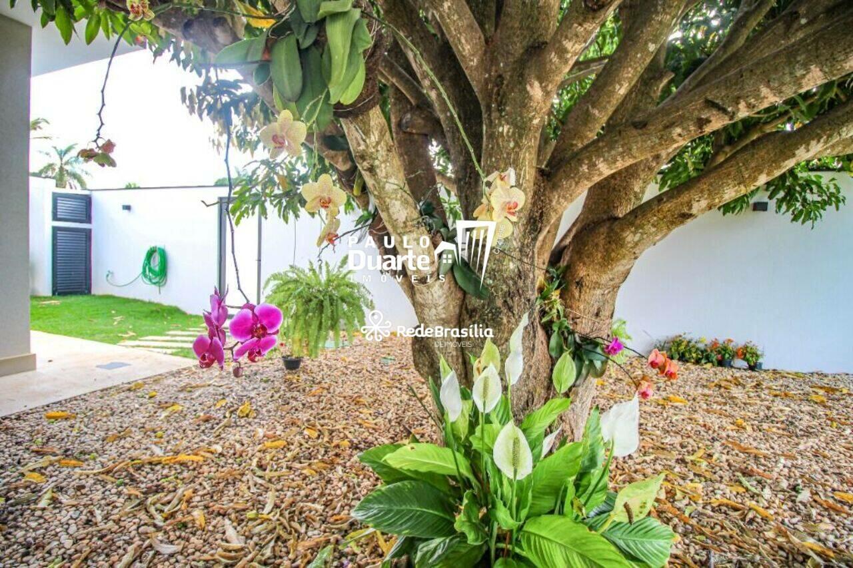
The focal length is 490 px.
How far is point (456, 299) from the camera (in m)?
1.596
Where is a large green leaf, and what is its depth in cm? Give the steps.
Pixel: (567, 545)
Edges: (520, 533), (630, 565)
Apparent span = √((630 − 520)² + (565 − 533)²) = 115 px
Real span ≈ 26.9 cm
Depth = focal length × real span ÷ apparent span = 490 × 26.9 ÷ 115 = 114.6 cm
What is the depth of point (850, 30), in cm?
129.5
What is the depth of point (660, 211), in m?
1.638
